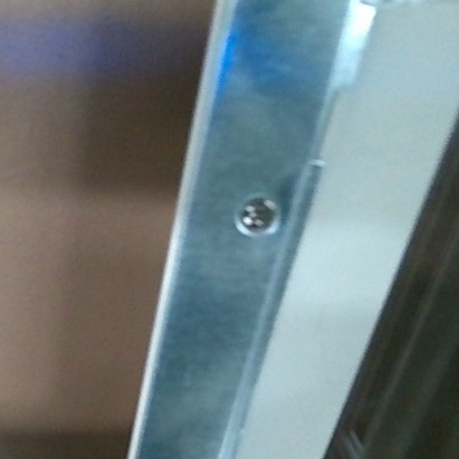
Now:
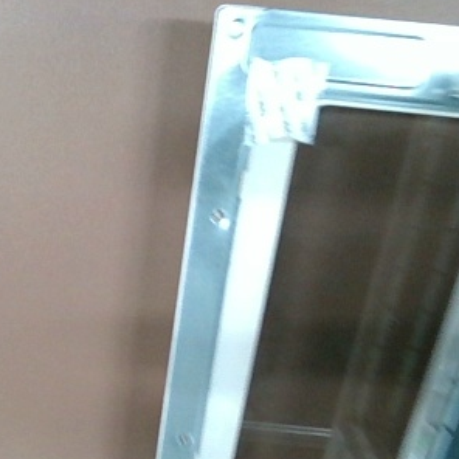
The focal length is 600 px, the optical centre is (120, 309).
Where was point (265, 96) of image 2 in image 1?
out of view
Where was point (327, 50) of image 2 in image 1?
out of view
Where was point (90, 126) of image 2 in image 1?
out of view
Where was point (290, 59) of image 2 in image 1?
out of view
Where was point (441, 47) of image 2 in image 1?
out of view
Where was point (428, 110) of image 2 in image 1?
out of view
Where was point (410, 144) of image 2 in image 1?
out of view
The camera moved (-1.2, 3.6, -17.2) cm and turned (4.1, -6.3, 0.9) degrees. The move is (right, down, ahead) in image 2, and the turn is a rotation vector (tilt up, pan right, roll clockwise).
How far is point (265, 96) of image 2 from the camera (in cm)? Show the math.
Match in image 1: out of view, so can't triangulate
Depth by eye ~ 24.2 cm
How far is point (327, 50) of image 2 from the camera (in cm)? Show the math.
Match in image 1: out of view, so can't triangulate
Depth by eye ~ 23.2 cm
